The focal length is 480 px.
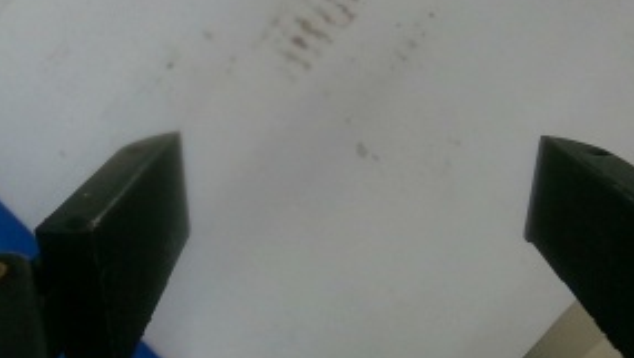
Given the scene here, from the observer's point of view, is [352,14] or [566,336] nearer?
[352,14]

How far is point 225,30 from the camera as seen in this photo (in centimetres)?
30.7

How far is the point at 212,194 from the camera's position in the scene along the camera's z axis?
12.32 inches

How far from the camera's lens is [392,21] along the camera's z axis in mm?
302

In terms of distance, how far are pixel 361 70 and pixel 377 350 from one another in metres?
0.179

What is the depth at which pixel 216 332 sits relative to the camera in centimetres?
31.8

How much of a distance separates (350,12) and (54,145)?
215 mm

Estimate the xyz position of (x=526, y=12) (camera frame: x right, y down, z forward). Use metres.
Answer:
(0.132, -0.105, 0.298)

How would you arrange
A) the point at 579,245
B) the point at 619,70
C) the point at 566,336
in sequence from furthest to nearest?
the point at 566,336 > the point at 619,70 > the point at 579,245

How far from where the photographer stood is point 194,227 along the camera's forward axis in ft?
1.033

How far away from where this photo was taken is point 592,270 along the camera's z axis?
0.085 meters

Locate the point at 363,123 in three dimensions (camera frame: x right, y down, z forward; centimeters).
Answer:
(3.0, -3.6, 30.6)

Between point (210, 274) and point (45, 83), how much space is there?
0.169 m

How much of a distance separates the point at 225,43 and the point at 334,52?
0.071m

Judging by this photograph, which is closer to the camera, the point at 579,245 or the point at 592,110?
the point at 579,245

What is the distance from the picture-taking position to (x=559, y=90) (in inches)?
11.81

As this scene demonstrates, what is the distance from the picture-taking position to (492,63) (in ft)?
0.987

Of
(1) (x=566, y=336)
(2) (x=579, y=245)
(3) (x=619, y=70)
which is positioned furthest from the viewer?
(1) (x=566, y=336)

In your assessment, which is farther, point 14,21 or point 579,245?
point 14,21

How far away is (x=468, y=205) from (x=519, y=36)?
0.365 ft

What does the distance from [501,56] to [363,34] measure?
0.088 m

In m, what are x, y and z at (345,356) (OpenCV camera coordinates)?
(0.018, 0.113, 0.316)

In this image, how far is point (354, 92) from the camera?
30.6 cm
